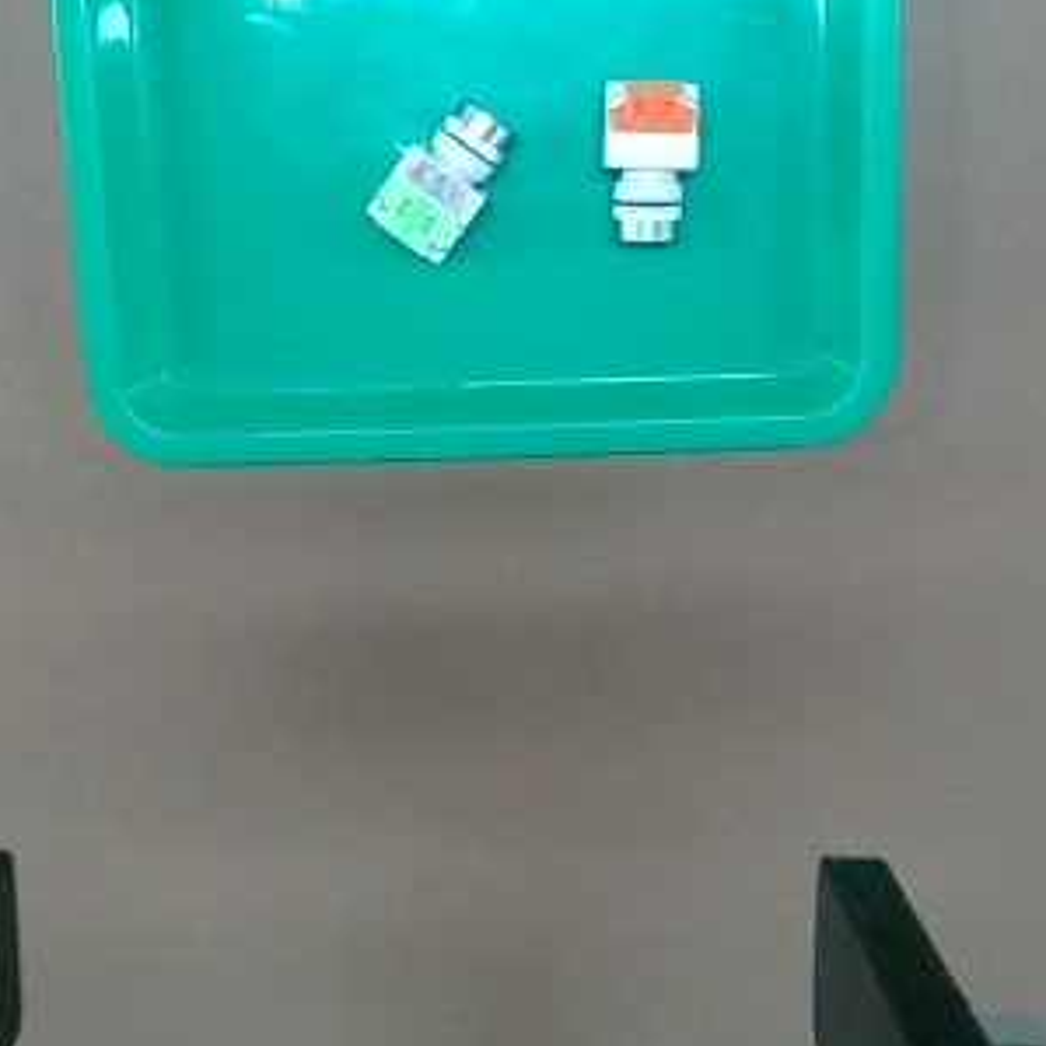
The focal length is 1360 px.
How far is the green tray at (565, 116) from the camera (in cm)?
53.9
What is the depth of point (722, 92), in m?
0.558
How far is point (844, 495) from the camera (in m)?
0.584
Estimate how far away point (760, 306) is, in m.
0.571
